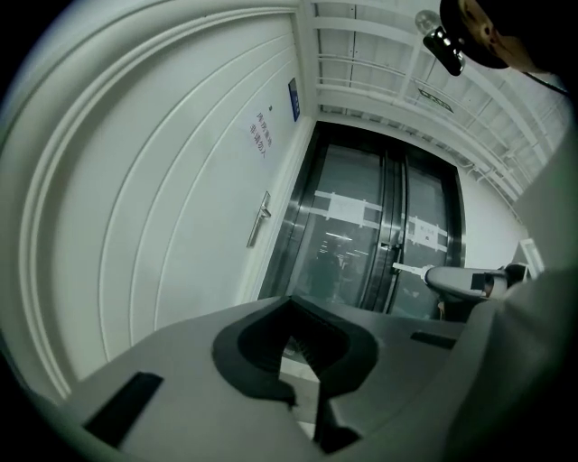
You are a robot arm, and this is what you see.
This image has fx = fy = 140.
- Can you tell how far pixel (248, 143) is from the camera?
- 18.8 in.
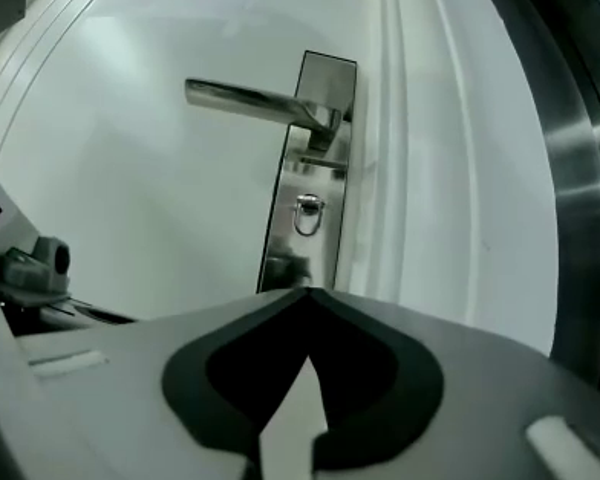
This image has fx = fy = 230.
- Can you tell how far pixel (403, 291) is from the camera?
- 7.5 in.
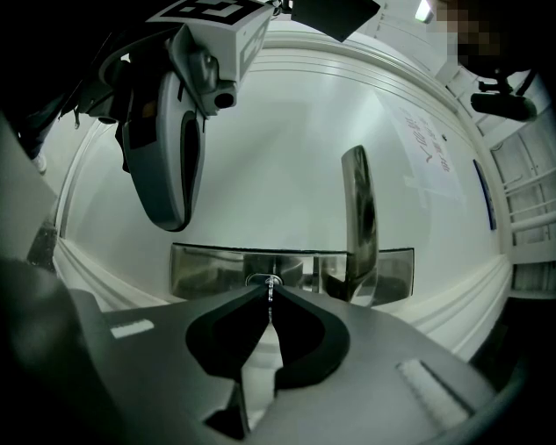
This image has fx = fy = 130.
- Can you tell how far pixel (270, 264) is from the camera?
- 5.8 in.
